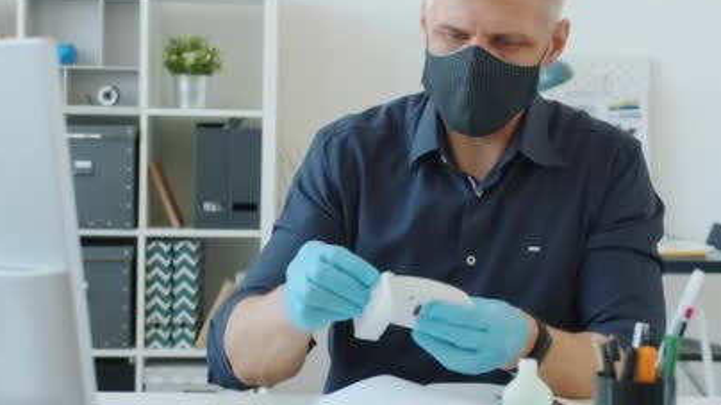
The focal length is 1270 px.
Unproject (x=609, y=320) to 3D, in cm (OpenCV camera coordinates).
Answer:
(34, 16, 174)

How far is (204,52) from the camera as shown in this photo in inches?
148

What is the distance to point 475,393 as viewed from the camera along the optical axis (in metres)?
1.52

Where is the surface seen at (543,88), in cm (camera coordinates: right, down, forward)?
(56, -35, 387)

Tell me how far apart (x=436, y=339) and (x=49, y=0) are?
2.75m

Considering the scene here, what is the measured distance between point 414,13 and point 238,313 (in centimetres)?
247

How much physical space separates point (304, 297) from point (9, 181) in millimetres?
415

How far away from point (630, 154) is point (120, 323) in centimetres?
214

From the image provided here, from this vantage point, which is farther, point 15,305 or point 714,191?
point 714,191

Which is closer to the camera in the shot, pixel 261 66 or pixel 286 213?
pixel 286 213

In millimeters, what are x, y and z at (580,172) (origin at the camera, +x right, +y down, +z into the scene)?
(323, -44, 1850)

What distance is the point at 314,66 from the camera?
4024 millimetres

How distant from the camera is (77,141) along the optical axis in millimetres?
3669

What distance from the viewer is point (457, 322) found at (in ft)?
4.74

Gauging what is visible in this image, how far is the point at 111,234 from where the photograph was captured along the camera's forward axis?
12.1ft

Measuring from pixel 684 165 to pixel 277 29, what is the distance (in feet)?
4.60

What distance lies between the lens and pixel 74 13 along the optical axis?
3.91m

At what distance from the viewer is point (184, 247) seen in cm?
374

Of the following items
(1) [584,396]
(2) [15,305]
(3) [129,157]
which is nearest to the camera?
(2) [15,305]

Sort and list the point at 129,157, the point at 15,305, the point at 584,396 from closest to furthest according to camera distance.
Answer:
the point at 15,305 < the point at 584,396 < the point at 129,157

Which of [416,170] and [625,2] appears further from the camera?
[625,2]

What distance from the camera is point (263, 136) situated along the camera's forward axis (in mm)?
3669

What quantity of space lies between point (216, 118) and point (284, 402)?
2.36 meters
